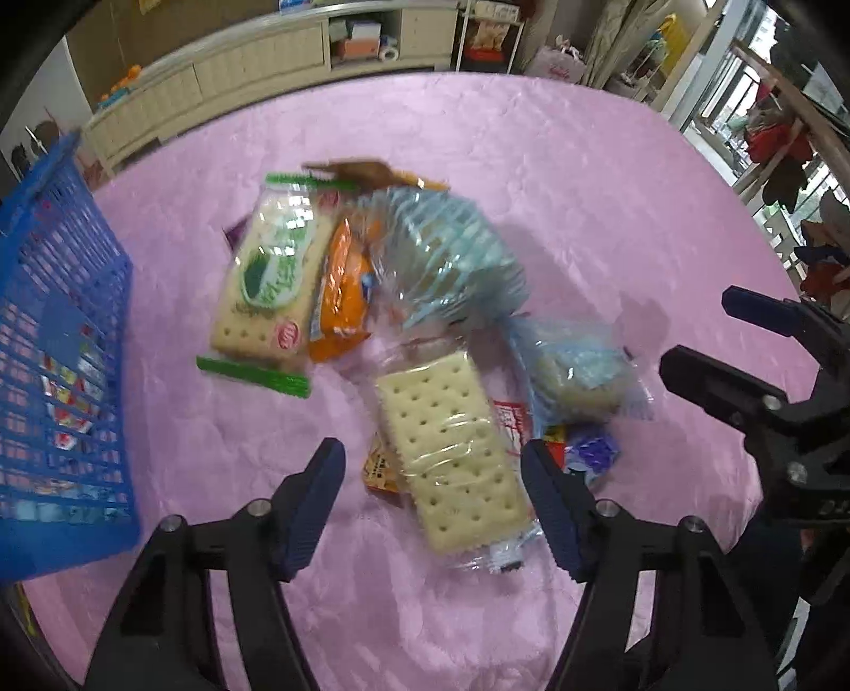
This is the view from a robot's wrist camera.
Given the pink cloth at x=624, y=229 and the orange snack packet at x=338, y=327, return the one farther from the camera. The pink cloth
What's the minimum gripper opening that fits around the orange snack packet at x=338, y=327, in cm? 2.4 centimetres
